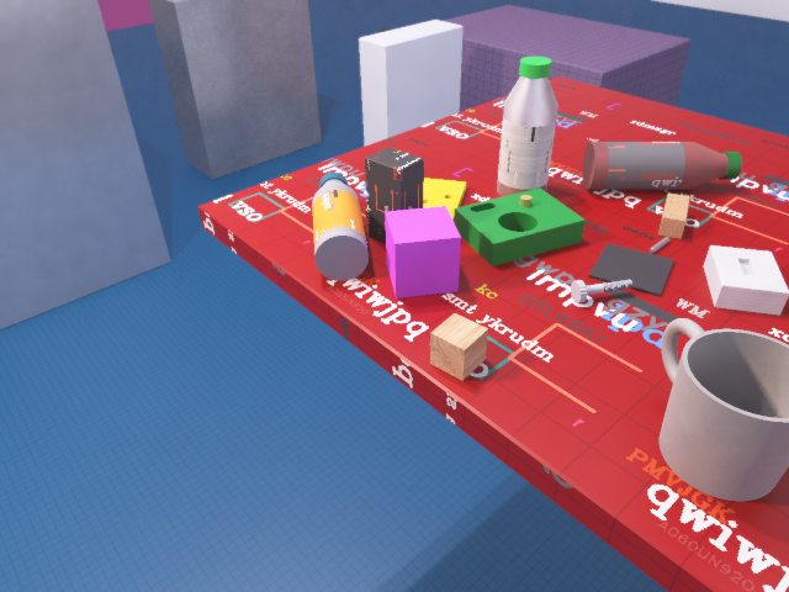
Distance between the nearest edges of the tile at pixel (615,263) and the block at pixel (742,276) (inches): 1
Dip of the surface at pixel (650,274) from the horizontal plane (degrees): 0
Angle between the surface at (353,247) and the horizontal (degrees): 90
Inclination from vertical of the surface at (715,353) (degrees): 2
